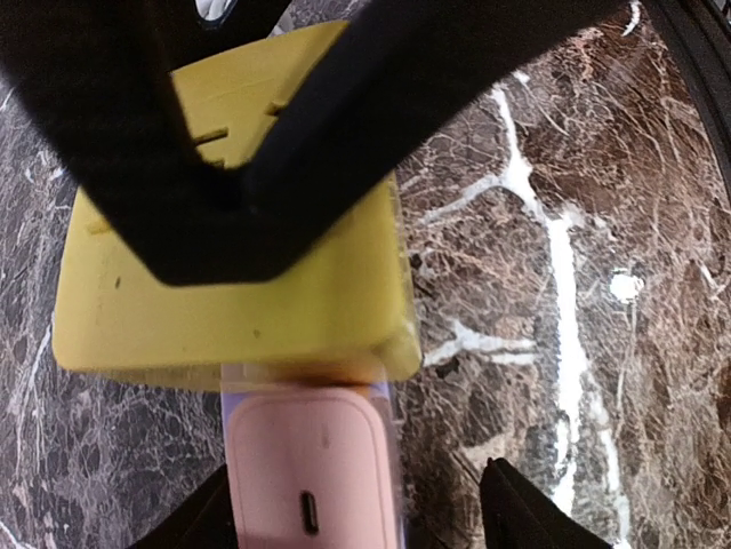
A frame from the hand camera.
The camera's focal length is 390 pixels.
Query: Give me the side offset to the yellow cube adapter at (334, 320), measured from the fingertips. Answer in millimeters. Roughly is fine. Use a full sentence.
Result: The lateral move that lines the hand up with the yellow cube adapter at (334, 320) is 5 mm to the left.
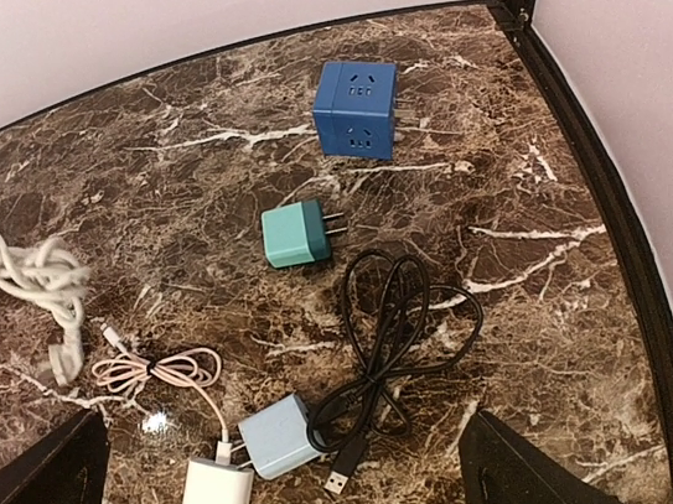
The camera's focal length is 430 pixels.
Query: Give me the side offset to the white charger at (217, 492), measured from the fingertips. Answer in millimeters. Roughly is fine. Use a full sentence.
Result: The lateral move that lines the hand up with the white charger at (217, 492) is 44 mm to the left.
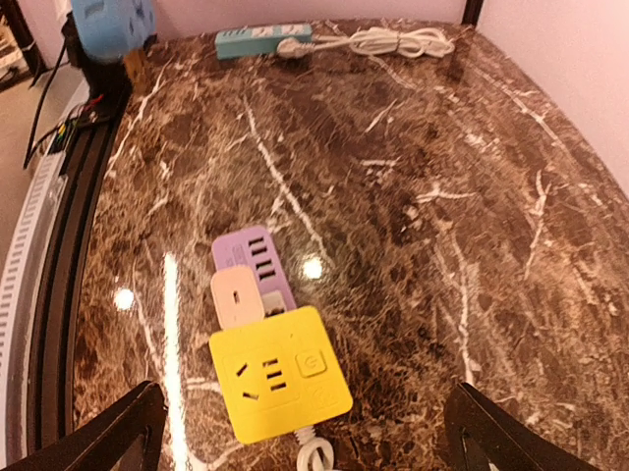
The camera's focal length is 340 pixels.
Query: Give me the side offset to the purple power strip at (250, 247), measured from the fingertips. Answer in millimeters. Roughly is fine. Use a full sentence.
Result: The lateral move that lines the hand up with the purple power strip at (250, 247) is 44 mm to the left.
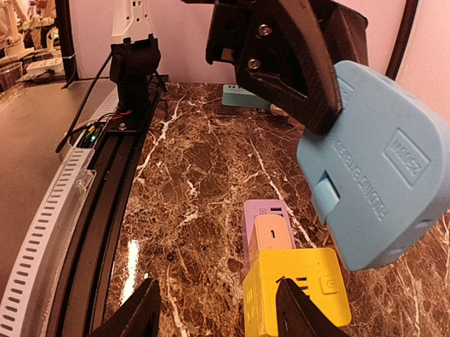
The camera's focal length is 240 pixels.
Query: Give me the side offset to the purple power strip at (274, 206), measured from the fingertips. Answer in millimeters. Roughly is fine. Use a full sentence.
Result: The lateral move that lines the hand up with the purple power strip at (274, 206) is 62 mm to the right.
